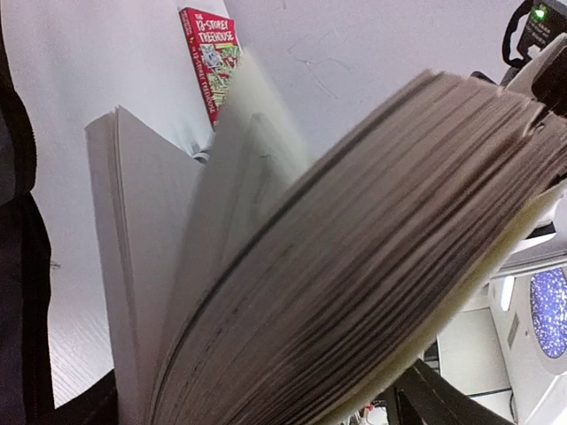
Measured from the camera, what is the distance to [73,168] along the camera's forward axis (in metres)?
0.21

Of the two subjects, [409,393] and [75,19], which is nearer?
[409,393]

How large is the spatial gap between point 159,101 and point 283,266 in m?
0.32

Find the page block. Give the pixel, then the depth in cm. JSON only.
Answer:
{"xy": [337, 266], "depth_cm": 5.7}

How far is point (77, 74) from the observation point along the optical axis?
212mm

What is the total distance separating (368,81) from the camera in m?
0.55

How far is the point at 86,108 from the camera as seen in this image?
0.22 m

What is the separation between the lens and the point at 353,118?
59.3 cm

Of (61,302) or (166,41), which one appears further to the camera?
(166,41)

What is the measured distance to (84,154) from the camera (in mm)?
218

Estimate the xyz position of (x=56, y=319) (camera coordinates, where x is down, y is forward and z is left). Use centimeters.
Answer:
(8.2, 16.9, 16.0)

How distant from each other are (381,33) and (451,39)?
142 millimetres

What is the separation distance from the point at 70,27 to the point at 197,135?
0.21 meters

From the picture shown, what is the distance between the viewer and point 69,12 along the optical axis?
19.8cm

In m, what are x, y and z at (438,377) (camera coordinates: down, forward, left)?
(0.047, 0.066, -0.045)

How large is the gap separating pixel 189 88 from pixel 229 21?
198mm

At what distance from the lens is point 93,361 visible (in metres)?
0.19

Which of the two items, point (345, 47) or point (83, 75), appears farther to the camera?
point (345, 47)
